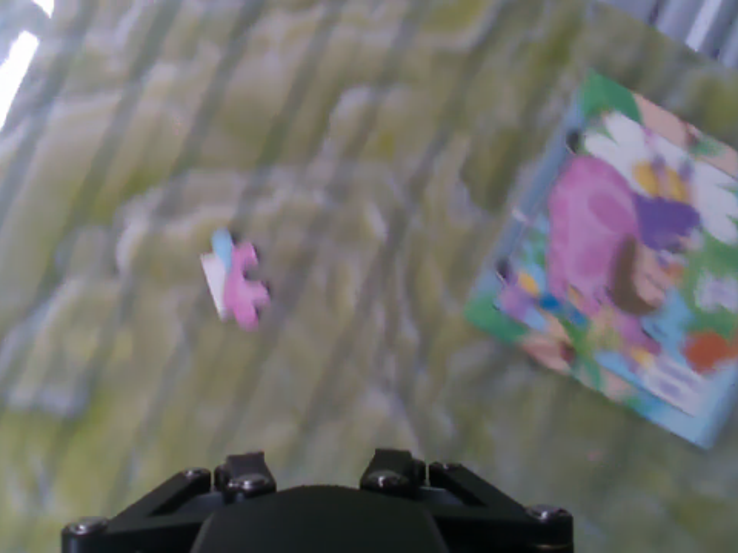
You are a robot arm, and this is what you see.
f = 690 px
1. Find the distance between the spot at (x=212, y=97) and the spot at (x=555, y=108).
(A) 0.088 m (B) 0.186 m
B
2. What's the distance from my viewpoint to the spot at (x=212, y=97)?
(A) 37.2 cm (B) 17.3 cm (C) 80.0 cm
A
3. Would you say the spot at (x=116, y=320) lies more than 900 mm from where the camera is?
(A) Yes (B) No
B
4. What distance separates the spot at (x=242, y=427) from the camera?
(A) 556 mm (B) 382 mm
B
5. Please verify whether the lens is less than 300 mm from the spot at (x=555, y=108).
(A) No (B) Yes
A
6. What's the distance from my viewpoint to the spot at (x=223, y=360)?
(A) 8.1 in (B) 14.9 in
B
